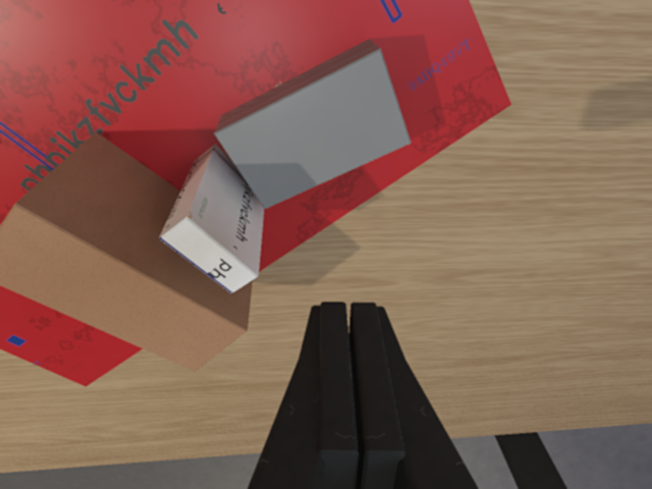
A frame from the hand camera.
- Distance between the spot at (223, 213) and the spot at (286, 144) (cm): 5.1
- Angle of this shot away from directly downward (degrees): 37
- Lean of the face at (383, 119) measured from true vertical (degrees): 90
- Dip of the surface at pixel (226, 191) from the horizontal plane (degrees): 90
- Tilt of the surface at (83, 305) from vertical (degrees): 90
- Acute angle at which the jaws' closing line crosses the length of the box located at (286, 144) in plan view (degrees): 26
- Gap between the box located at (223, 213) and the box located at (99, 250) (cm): 1.9
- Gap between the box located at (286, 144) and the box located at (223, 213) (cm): 0.5
